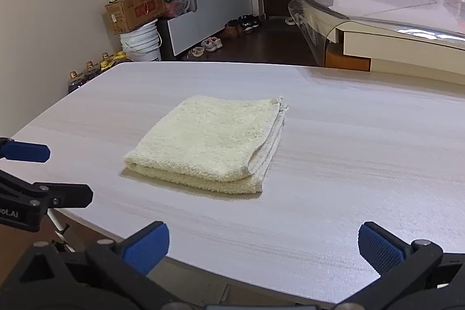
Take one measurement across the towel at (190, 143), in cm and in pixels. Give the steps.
Real span ~ 15.2 cm
Endpoints: (138, 143), (277, 145)
Span in the image = sqrt((277 - 138)**2 + (145 - 143)**2) = 139 px
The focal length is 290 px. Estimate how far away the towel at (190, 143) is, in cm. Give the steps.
Depth = focal length * real span / span in the image = 290 * 15.2 / 139 = 31.7 cm
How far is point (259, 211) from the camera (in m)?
0.241
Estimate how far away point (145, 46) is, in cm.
195.4
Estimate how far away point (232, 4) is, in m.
2.857
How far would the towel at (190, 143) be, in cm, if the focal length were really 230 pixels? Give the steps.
Depth = focal length * real span / span in the image = 230 * 15.2 / 139 = 25.2 cm
